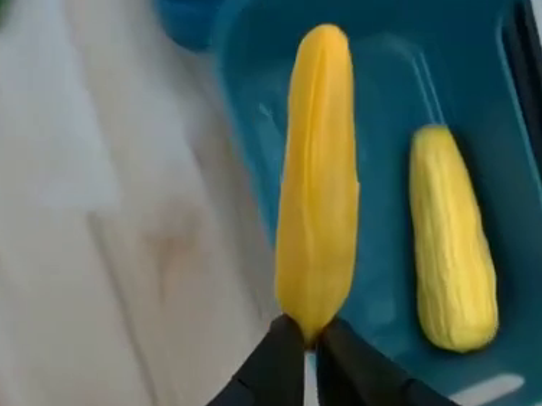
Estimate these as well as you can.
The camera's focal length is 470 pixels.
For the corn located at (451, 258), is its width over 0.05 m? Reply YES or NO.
NO.

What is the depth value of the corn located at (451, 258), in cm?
24.7 cm.

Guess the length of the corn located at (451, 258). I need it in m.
0.124 m.

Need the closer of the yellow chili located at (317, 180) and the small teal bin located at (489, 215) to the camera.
The yellow chili.

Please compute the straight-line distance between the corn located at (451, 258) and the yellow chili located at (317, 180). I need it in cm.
17.5 cm.

